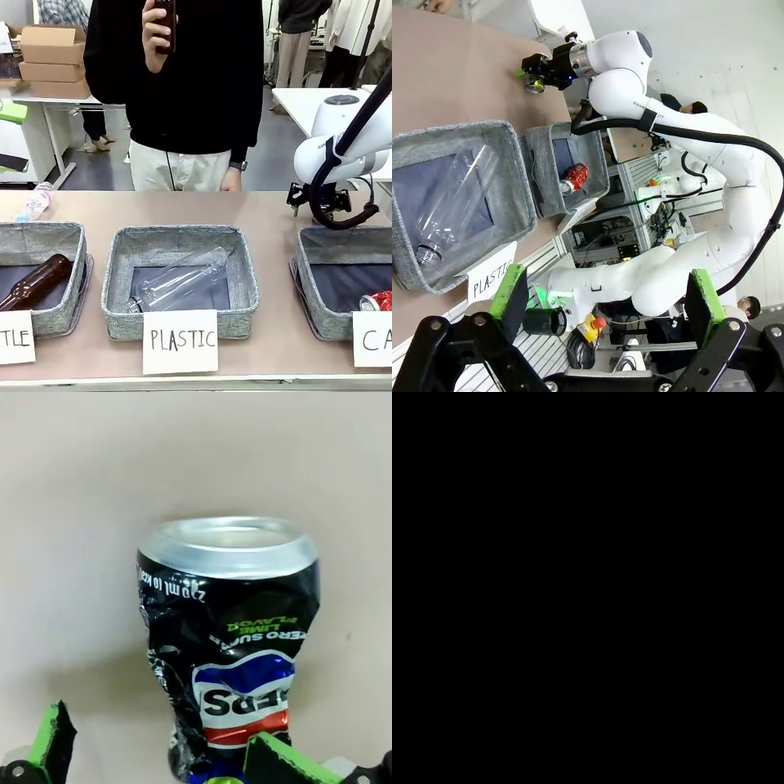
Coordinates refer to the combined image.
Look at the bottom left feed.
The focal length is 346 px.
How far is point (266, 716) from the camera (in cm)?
11.7
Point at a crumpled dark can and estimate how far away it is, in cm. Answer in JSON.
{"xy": [231, 657], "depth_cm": 10.6}
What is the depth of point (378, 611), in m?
0.148
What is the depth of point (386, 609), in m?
0.148
